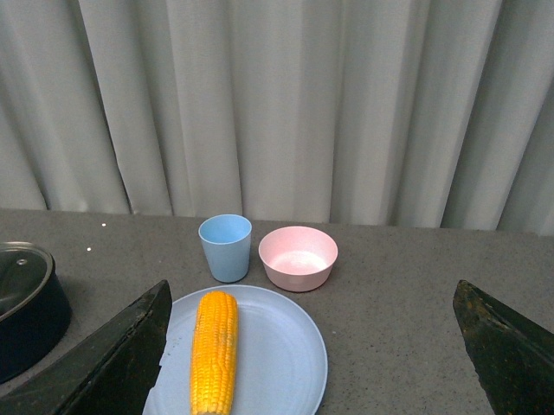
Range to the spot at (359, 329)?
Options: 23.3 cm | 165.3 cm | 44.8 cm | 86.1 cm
44.8 cm

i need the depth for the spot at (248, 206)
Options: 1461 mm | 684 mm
684 mm

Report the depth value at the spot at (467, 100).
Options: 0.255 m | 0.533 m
0.533 m

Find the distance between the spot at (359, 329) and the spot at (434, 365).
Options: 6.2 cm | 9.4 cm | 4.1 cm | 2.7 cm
9.4 cm

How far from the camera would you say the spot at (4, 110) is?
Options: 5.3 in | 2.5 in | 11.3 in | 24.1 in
24.1 in

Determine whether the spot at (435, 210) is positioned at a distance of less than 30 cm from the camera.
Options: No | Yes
No

